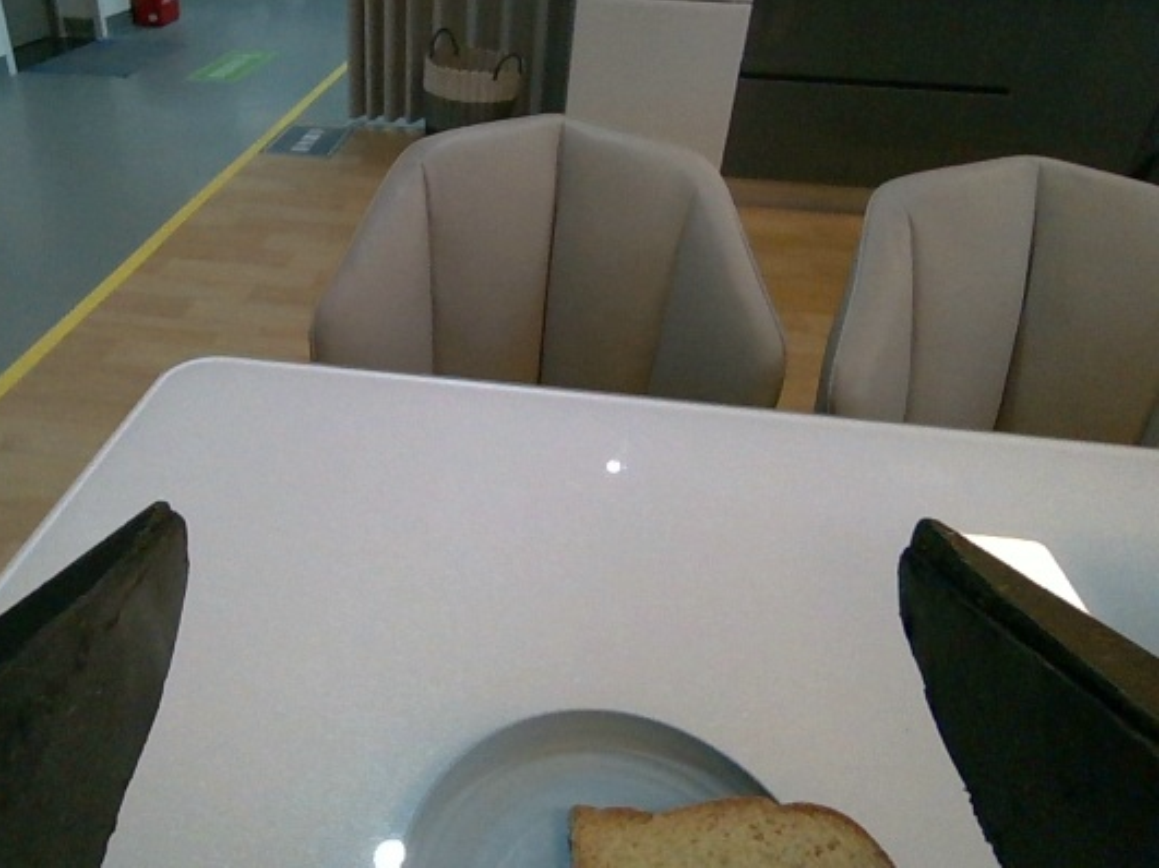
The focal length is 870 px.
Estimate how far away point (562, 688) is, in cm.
51.4
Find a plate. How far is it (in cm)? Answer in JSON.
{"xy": [496, 808], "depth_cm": 43.4}
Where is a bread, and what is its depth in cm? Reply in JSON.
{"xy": [749, 834], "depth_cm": 39.1}
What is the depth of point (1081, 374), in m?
0.85
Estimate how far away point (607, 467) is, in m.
0.71
